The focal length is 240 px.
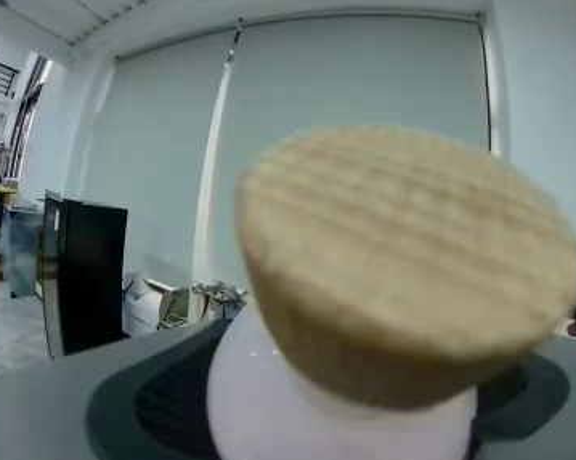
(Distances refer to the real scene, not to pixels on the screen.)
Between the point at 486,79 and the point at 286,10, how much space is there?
1437mm

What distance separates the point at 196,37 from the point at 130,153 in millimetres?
1153

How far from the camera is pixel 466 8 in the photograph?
33.52 inches

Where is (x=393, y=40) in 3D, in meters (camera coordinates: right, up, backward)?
(0.601, 1.148, -1.099)

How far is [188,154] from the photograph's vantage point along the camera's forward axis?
5.563 ft

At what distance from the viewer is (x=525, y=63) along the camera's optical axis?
65.8 cm

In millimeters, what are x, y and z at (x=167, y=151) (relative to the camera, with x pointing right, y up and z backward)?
(-951, 584, -1776)

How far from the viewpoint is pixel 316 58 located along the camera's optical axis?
4.250 ft

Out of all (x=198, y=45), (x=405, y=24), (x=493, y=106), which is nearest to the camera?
(x=493, y=106)

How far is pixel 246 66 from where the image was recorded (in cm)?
150.0

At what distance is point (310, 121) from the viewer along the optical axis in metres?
1.321

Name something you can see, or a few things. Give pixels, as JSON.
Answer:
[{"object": "container", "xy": [337, 451]}]

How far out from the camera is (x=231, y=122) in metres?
1.541

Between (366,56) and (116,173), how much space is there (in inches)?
89.95

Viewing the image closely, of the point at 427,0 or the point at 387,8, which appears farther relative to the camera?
the point at 387,8

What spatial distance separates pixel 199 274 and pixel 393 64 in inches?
72.66

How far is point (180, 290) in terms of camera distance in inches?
59.94

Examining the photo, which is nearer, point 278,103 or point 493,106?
point 493,106
